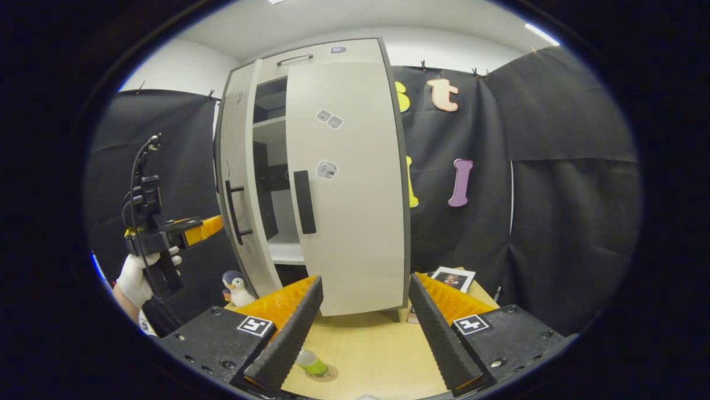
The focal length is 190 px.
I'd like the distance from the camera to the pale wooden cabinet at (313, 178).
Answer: approximately 0.364 m
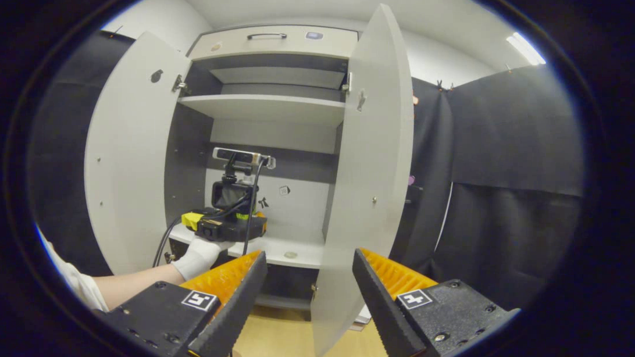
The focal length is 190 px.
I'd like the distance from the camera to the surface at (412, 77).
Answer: approximately 0.819 m
